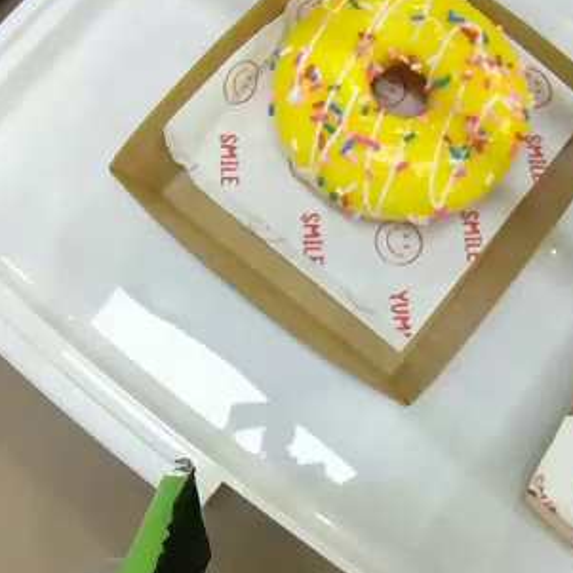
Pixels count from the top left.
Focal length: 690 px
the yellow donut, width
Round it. My estimate is 0.09 m.
